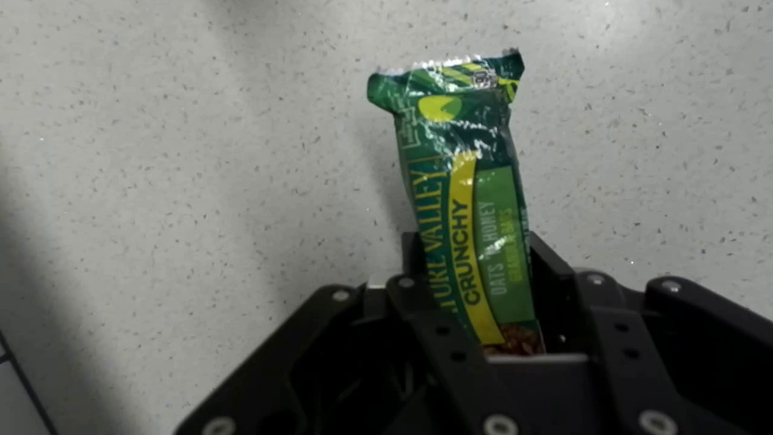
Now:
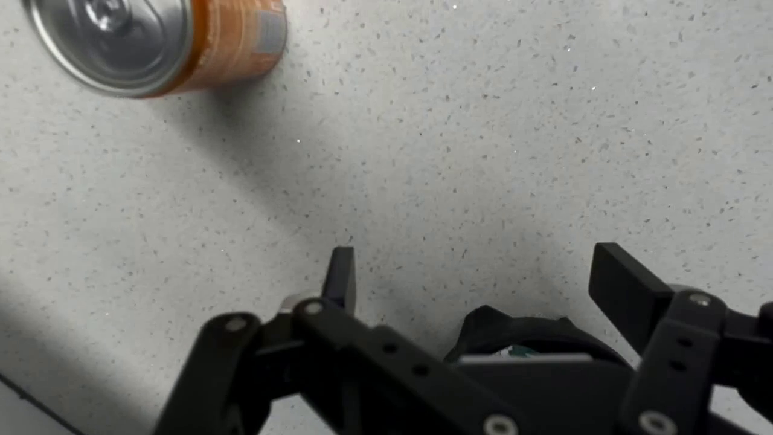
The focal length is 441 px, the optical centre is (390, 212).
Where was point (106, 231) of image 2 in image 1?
[75, 48]
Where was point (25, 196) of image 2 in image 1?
out of view
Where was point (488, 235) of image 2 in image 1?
hidden
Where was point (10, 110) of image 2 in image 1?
out of view
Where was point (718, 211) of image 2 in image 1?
[718, 239]
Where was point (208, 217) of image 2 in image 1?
[181, 66]
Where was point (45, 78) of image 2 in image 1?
out of view
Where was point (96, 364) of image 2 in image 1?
[9, 192]
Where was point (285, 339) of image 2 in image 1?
on the gripper
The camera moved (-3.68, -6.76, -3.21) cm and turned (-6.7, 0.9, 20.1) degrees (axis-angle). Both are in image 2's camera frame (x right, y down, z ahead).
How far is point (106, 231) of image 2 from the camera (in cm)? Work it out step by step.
Same point in image 1: (75, 48)
Lens distortion: small
Corrected for the turn = (75, 48) rotated by (6.7, -0.9, -20.1) degrees = (4, 114)
Shift in y = 114 − 231 = -117 px
Pixels from centre = 114 − 212 = -98 px
Depth = (focal length × move down − pixels from centre × move ahead) ÷ shift = (441 × (-6.76) − (-98) × (-3.21)) ÷ (-117) = (-2981.16 − 314.58) ÷ (-117) = -3295.74 ÷ (-117) = 28.2 cm
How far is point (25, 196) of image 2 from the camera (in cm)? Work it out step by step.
Same point in image 1: out of view, so can't triangulate
Depth ≈ 27.5 cm
